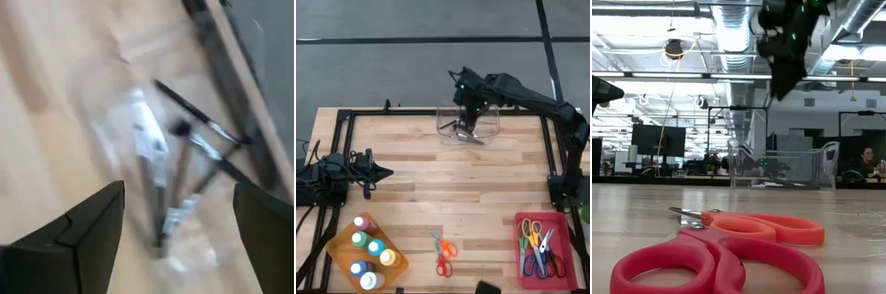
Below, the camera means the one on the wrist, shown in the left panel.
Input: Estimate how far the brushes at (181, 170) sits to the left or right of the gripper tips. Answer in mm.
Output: 21 right
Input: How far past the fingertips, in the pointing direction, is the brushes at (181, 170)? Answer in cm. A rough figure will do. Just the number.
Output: 19
